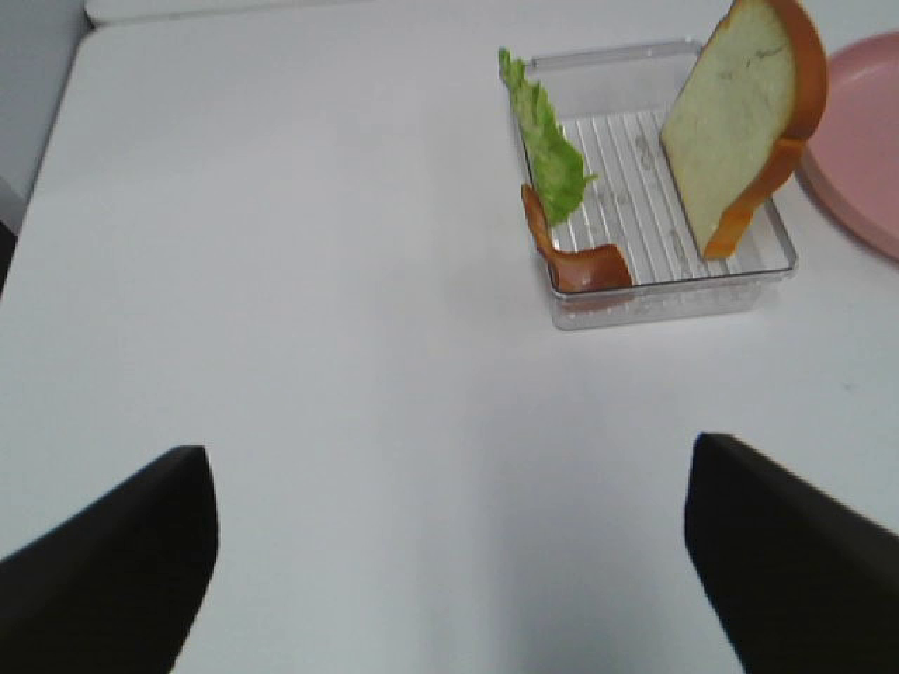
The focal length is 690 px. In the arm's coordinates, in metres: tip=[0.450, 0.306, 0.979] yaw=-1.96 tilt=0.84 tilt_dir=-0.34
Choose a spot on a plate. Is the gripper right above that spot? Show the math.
Plate: at (850, 162)
Spot straight below the gripper: (462, 604)
Gap right in the image ≈ 0.254 m
Gap up in the image ≈ 0.268 m
Image right, in the arm's axes = (cos(yaw), sin(yaw)) = (cos(-1.96), sin(-1.96)) = (-0.379, -0.925)
Image up, in the arm's axes = (-sin(yaw), cos(yaw)) = (0.925, -0.379)
Move = gap right * image right + gap up * image up = 0.254 * (-0.379, -0.925) + 0.268 * (0.925, -0.379) = (0.152, -0.337) m
Target = tip + move = (0.450, 0.306) + (0.152, -0.337) = (0.602, -0.031) m
Length of the move = sqrt(0.152^2 + (-0.337)^2) = 0.370 m
Lined up (within 0.02 m)? 0.370 >= 0.02, so no
